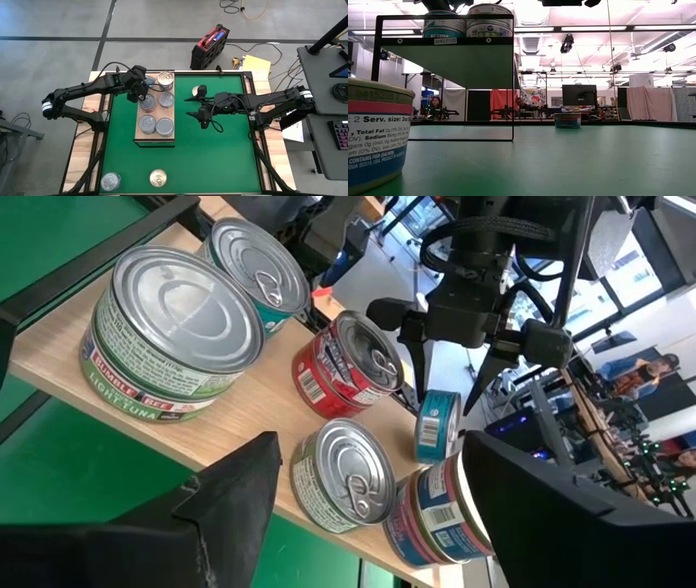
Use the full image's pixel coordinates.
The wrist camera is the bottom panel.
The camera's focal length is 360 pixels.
Input: Planning a pinch grasp: is the red tin at pixel (345, 362) narrower than the 0.2 meters finger gap? (yes/no)
Output: Yes
Input: How far into the scene is the red tin at pixel (345, 362), counting from the camera, in meters? Digits only.
Output: 0.294
